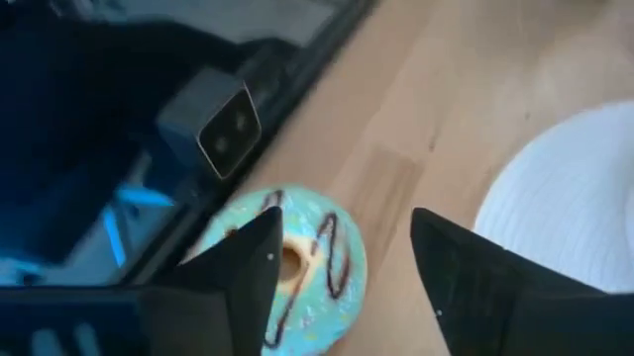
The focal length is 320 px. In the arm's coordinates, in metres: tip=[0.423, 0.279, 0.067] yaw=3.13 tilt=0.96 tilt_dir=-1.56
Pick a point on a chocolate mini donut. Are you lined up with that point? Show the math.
Chocolate mini donut: at (320, 292)
Going straight down, the gripper lands at: (342, 270)
Gap right in the image ≈ -0.010 m
Gap up in the image ≈ -0.009 m
Image right, in the arm's axes = (cos(yaw), sin(yaw)) = (cos(3.13), sin(3.13)) = (-1.000, 0.012)
Image up, in the arm's axes = (-sin(yaw), cos(yaw)) = (-0.012, -1.000)
Move = gap right × image right + gap up × image up = -0.010 × (-1.000, 0.012) + (-0.009) × (-0.012, -1.000) = (0.010, 0.009) m
Target = tip + move = (0.423, 0.279) + (0.010, 0.009) = (0.433, 0.288) m
Distance to move = √(0.010² + 0.009²) = 0.013 m
Lined up (within 0.02 m)? 0.013 < 0.02, so yes
